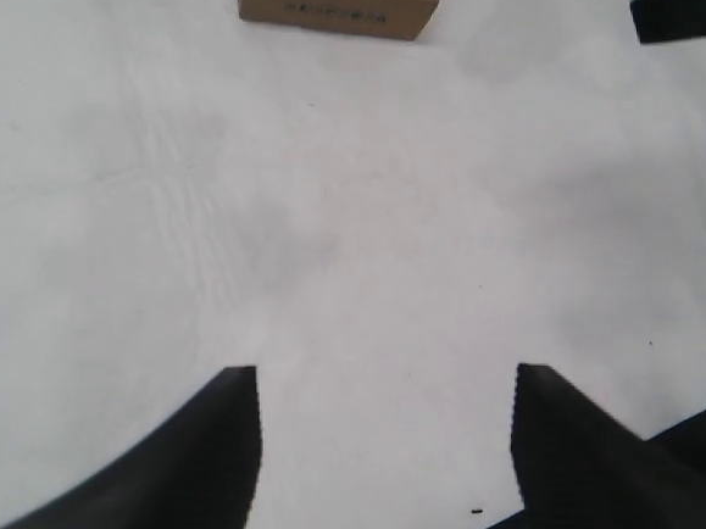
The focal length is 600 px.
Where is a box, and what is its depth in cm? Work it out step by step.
Pixel: (339, 5)
Edge pixels: (239, 11), (433, 11)
Size in pixels = 433 - 239 = 194 px
Real size ~ 14.7 cm
Distance = focal length * real size / size in pixels = 600 * 14.7 / 194 = 45.5 cm
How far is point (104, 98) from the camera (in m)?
0.41
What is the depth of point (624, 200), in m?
0.54
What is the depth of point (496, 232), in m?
0.48
